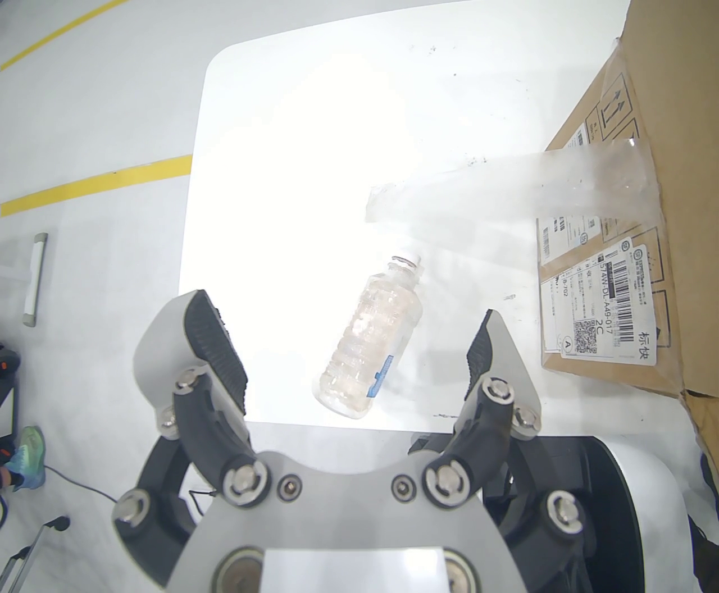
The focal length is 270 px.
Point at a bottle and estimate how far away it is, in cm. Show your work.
Pixel: (375, 338)
Edges: (338, 412), (416, 254)
Size in pixels = √((416 - 338)² + (412 - 254)²) = 176 px
True size ≈ 17.2 cm
Depth = focal length · true size / size in pixels = 270 · 17.2 / 176 = 26.4 cm
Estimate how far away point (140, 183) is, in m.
1.186
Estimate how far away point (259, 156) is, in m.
0.385
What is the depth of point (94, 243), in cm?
118.7
